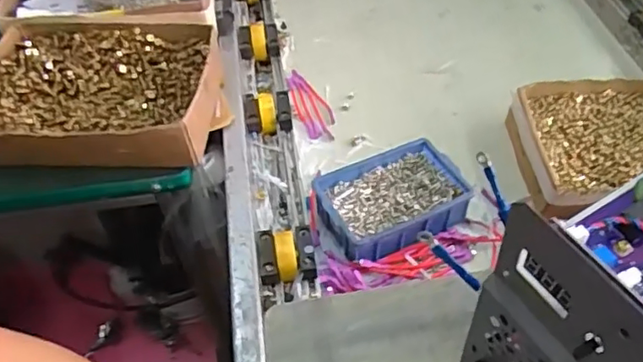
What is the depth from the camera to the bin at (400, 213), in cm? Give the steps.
Edge pixels: (320, 233), (463, 177)
True size parallel to the image plane ~ 16.2 cm
Apparent size = sqrt((463 - 320)**2 + (233 - 177)**2) = 154 px
Focal length ~ 600 px
Depth = focal length * true size / apparent size = 600 * 16.2 / 154 = 63.1 cm
